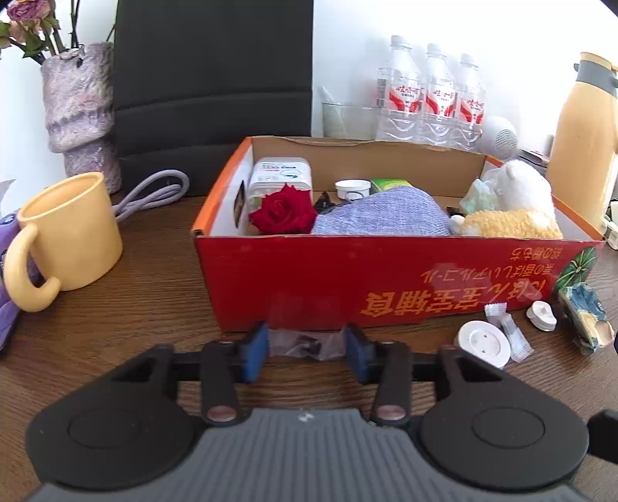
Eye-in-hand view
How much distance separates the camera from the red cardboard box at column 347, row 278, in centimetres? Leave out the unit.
15
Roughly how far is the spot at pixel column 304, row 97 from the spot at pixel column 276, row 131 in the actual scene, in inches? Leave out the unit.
2
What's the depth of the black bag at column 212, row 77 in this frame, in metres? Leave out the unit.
0.27
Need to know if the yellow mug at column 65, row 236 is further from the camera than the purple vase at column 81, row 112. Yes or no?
No.
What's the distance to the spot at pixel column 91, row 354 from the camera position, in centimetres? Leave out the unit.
15
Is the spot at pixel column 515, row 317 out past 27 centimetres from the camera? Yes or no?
No.
